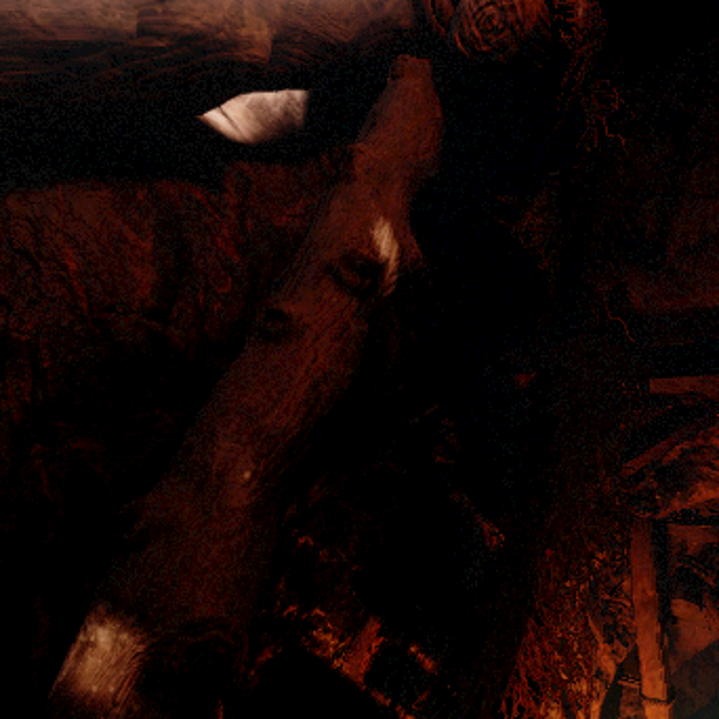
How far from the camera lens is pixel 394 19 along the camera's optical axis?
303 cm

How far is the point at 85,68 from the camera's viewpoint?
1.67 meters

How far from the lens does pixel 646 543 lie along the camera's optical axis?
4.92m

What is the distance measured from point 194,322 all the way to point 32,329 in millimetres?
588

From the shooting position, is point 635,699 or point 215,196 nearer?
point 215,196

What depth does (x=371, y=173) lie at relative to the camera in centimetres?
263

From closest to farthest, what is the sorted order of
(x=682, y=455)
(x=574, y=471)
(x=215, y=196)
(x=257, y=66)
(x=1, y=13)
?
(x=1, y=13) < (x=257, y=66) < (x=215, y=196) < (x=574, y=471) < (x=682, y=455)

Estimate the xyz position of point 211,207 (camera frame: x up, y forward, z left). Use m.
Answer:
(0.52, 2.37, 0.52)

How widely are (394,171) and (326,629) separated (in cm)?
197

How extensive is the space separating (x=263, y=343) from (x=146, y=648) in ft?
3.21

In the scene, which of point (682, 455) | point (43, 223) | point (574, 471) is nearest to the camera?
point (43, 223)

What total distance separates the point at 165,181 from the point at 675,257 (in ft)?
9.80

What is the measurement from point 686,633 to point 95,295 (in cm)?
656

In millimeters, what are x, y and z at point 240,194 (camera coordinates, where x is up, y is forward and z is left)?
(605, 2550, 451)

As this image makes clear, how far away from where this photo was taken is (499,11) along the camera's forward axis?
2.80 metres

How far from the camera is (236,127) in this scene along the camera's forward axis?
2.85 metres

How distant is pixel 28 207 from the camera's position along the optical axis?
1.75 metres

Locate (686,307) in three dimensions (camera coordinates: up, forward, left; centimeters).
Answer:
(29, 420, -196)

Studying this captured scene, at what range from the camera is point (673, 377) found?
420 centimetres

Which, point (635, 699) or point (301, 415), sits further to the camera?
point (635, 699)

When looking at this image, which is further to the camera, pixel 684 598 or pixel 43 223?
pixel 684 598

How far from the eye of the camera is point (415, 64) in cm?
304

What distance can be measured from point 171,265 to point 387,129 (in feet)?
3.93
